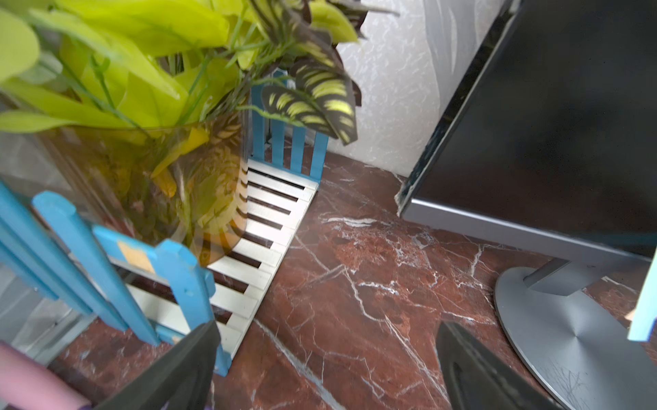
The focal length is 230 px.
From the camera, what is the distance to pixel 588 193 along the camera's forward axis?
0.397 feet

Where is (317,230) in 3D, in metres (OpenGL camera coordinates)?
(-0.016, -0.039, -0.360)

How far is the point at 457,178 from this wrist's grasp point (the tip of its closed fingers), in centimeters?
9.8

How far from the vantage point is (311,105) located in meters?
0.144

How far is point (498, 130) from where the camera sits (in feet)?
0.347

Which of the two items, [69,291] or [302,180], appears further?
[302,180]

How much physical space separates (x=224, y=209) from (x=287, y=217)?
0.100m

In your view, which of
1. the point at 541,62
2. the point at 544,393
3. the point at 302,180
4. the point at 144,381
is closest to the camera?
the point at 144,381

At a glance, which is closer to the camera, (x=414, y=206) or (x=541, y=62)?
(x=541, y=62)

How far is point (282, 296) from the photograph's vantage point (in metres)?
0.277

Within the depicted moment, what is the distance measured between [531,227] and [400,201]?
79 millimetres

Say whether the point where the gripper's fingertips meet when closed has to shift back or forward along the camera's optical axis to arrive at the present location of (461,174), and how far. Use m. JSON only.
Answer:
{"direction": "forward", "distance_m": 0.026}

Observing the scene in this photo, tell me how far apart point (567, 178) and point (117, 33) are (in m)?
0.220

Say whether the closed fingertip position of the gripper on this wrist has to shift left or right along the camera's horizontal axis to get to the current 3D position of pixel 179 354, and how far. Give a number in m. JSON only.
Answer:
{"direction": "left", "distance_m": 0.048}

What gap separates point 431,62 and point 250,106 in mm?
391

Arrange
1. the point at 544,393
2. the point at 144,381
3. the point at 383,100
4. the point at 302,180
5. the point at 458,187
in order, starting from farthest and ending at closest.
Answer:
the point at 383,100 > the point at 302,180 > the point at 544,393 > the point at 458,187 > the point at 144,381

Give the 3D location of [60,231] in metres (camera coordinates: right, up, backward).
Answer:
(-0.147, -0.014, -0.127)

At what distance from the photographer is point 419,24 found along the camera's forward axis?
0.396m

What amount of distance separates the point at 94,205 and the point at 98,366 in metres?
0.137

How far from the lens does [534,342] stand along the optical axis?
28.4 centimetres

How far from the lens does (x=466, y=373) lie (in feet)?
0.250

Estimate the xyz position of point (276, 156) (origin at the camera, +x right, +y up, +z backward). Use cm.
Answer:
(-9.0, 7.8, -41.2)

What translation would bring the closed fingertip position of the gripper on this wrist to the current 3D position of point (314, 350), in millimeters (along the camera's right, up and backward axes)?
(-13, -95, -148)

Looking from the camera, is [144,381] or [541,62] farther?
[541,62]

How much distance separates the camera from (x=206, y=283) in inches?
4.97

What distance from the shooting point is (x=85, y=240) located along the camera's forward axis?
0.128m

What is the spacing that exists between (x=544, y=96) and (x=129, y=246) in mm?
213
